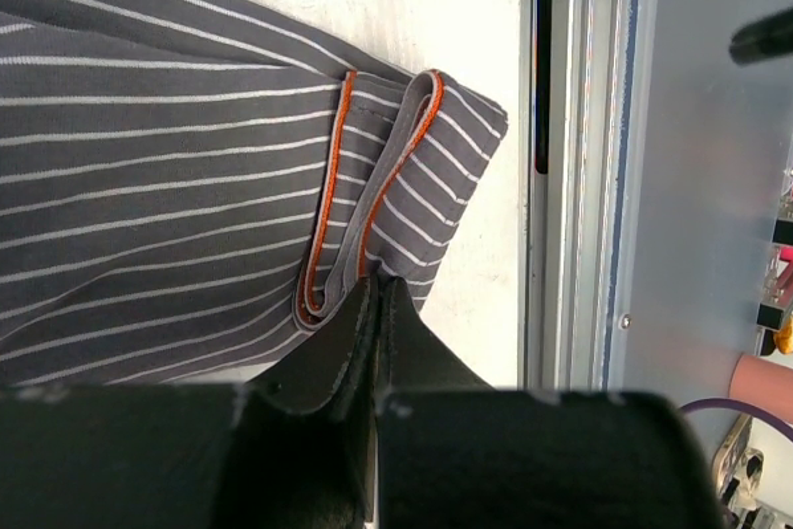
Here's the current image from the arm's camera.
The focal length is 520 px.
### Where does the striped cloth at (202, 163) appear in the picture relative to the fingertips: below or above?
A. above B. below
A

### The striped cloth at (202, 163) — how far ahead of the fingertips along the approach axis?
0.008 m

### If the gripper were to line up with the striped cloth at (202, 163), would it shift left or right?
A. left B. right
A

